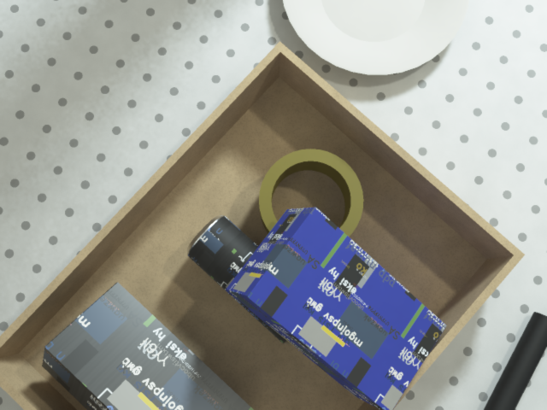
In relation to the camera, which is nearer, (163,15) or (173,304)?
(173,304)

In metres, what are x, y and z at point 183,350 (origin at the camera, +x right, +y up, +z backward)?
(-0.082, -0.133, -0.583)

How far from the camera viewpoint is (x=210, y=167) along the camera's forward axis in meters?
0.66

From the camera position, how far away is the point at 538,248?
0.66 metres

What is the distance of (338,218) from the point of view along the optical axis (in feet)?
2.15

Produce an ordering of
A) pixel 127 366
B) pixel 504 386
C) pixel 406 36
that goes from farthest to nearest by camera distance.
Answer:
pixel 406 36 → pixel 504 386 → pixel 127 366

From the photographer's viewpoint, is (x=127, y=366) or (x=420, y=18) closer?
(x=127, y=366)

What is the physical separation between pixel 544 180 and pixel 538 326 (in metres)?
0.15

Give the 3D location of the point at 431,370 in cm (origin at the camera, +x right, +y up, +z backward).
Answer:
(15.8, -16.5, -63.9)

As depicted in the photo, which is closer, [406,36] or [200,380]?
[200,380]

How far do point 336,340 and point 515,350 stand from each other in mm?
211

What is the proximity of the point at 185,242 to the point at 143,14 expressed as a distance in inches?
9.85

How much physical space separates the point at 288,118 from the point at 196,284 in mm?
196

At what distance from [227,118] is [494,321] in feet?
1.10

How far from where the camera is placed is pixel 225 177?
66.0cm

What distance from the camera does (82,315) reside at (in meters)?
0.57

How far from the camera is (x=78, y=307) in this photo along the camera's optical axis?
2.105ft

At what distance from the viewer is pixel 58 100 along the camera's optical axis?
673 mm

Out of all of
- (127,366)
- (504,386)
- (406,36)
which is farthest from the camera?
(406,36)

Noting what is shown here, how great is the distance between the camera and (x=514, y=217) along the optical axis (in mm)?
660

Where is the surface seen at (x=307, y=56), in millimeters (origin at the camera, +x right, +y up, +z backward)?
(36, 158, -681)

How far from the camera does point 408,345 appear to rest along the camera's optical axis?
0.56 m

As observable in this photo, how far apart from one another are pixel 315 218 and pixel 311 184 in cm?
13.6
